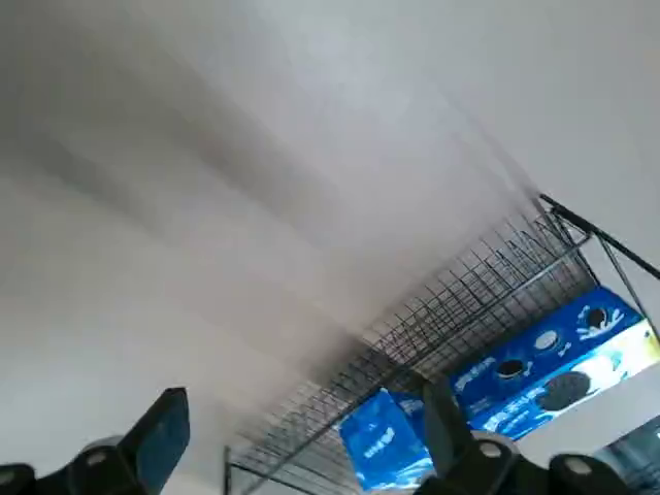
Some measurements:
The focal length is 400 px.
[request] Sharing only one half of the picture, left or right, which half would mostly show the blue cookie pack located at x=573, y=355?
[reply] right
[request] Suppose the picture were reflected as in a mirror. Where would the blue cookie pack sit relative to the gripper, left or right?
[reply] left
